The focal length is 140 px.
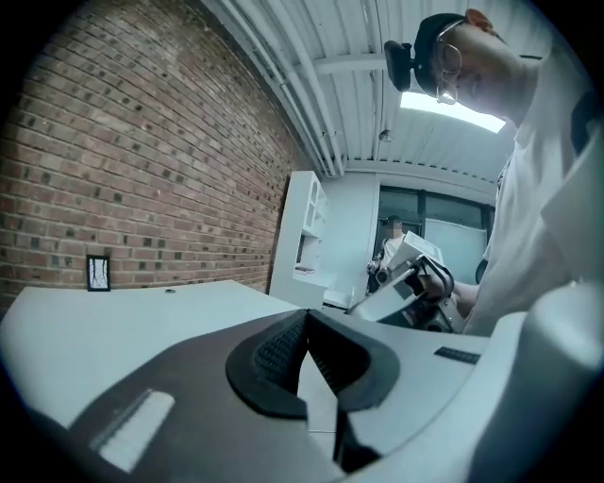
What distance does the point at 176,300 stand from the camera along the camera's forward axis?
50.5 cm

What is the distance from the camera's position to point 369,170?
8.076 feet

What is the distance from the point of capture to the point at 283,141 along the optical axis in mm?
1415

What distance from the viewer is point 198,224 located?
0.756 meters

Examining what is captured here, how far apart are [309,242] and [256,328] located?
206.1 cm

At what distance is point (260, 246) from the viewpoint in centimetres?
137.4

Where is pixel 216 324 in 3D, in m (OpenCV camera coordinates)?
(-0.342, 0.329, 0.456)

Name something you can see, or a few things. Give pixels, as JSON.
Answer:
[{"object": "brick wall", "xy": [122, 142]}]

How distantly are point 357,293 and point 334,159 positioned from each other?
2336mm

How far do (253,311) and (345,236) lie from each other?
6.938ft

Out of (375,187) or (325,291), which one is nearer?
(325,291)

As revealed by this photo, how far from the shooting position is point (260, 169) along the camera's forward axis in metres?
1.188

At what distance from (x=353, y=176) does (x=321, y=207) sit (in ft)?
3.979

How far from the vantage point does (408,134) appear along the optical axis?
5.056ft

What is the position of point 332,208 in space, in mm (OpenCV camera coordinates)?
(527, -600, 2601)

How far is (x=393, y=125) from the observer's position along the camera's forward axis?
149.5 cm

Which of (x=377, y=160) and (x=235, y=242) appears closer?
(x=235, y=242)

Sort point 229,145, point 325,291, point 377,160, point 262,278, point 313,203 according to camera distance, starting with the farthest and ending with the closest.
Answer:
1. point 377,160
2. point 313,203
3. point 262,278
4. point 325,291
5. point 229,145
